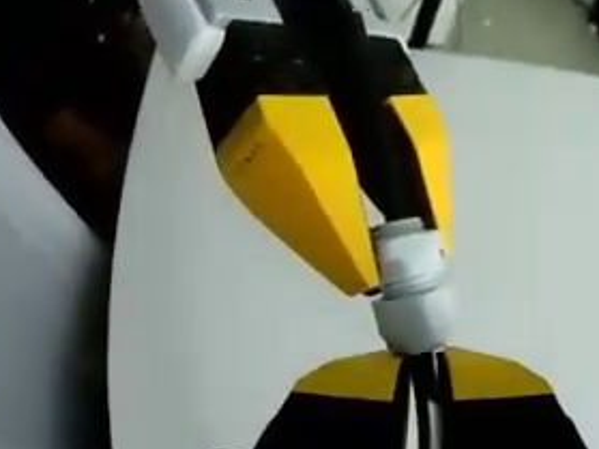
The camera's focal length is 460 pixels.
less depth (the spot at pixel (149, 237) vs the spot at pixel (559, 74)): The spot at pixel (149, 237)
the spot at pixel (464, 344) depth from viewpoint: 31.9 centimeters
depth offset the spot at pixel (159, 370) relative to the spot at pixel (305, 398): 19.6 centimeters
the spot at pixel (267, 80) depth (from camera): 9.3 centimeters
3D dist the spot at pixel (574, 273) to the spot at pixel (159, 370): 36.0 centimeters
